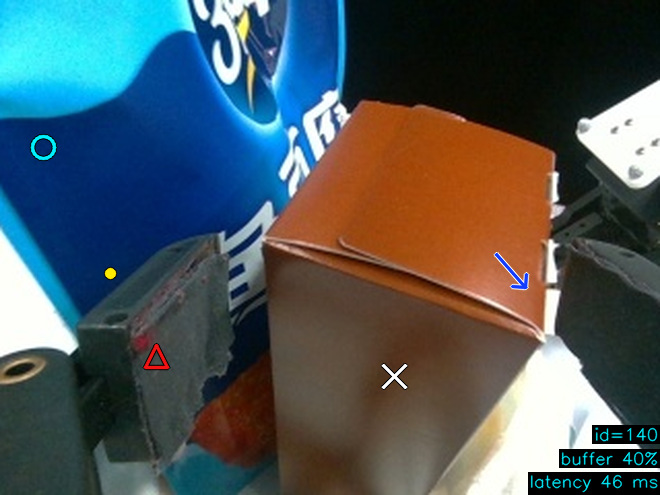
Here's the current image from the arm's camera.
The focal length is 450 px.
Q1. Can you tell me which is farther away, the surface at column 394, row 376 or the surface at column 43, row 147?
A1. Probably the surface at column 394, row 376.

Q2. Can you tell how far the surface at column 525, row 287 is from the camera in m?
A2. Close to 0.082 meters.

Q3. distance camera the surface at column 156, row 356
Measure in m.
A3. Its depth is about 0.068 meters.

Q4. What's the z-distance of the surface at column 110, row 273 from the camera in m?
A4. Its depth is about 0.080 meters.

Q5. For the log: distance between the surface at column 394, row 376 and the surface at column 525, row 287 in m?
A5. Approximately 0.036 meters.

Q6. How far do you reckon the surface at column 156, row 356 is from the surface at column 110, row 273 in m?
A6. 0.021 meters

